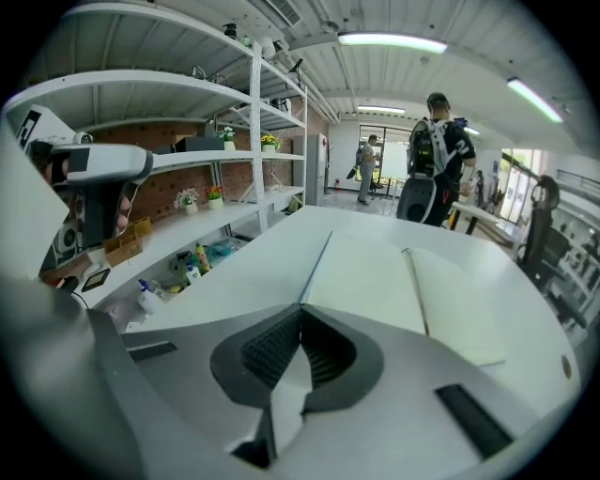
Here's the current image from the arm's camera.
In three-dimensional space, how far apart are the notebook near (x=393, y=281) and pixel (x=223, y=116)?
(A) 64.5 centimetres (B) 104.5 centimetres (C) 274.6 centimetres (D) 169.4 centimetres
D
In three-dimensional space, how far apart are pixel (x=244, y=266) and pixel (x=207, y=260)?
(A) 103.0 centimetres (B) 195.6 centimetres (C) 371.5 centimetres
A
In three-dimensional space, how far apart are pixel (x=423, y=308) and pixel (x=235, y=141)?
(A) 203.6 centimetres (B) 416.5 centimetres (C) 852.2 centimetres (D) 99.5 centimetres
A
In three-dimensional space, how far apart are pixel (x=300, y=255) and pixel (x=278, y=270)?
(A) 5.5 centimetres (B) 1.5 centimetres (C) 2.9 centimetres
A
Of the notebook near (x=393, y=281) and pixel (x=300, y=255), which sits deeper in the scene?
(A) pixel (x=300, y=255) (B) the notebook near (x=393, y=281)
A
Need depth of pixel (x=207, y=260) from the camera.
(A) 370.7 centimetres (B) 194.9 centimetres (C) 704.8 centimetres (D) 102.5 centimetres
D
